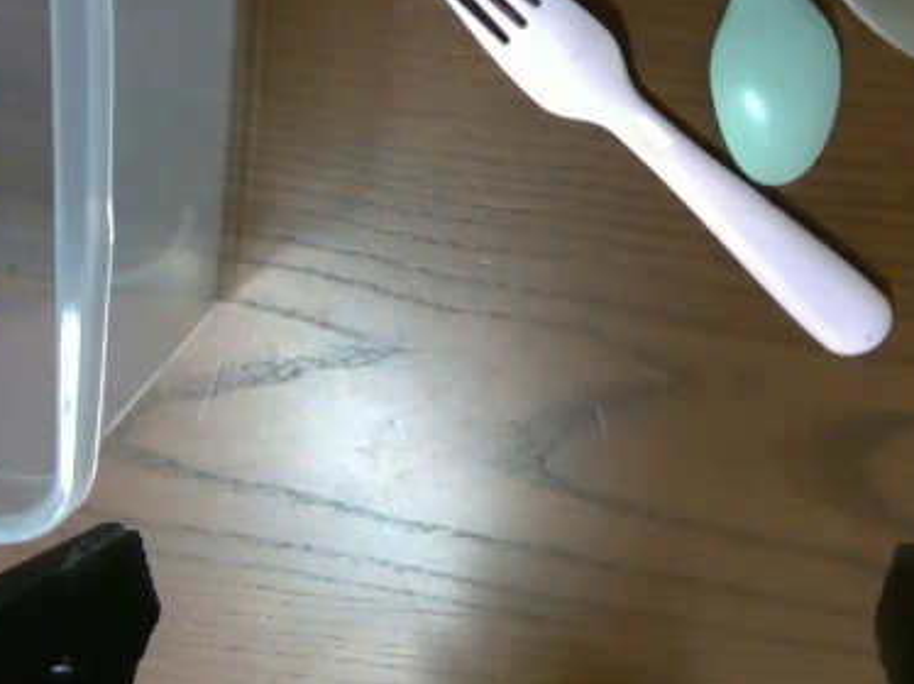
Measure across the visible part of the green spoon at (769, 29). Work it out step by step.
Real span ≈ 2.8 cm
Edge pixels: (719, 29), (832, 29)
Span in the image = 832 − 719 = 113 px
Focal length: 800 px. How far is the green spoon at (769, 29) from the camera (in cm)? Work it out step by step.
Depth = focal length × real span ÷ span in the image = 800 × 2.8 ÷ 113 = 19.8 cm
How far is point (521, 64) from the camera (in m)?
0.21
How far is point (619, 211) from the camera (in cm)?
22.8
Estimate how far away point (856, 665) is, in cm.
27.9
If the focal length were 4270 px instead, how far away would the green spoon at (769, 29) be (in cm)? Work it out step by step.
Depth = focal length × real span ÷ span in the image = 4270 × 2.8 ÷ 113 = 105.8 cm
